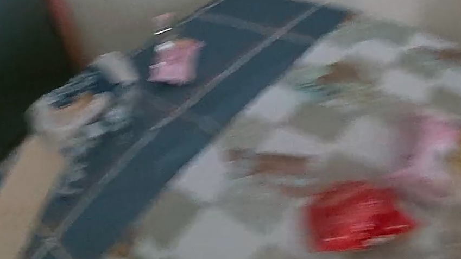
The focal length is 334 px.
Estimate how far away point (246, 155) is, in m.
0.341
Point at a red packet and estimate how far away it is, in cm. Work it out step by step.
Location: (353, 219)
Opposite edges: (304, 228), (400, 204)
Size in the image = sqrt((400 - 304)**2 + (228 - 204)**2) = 99 px
True size ~ 7.8 cm
Distance = focal length * true size / size in the image = 334 * 7.8 / 99 = 26.3 cm
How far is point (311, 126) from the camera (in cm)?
36.0
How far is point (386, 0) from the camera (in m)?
0.491
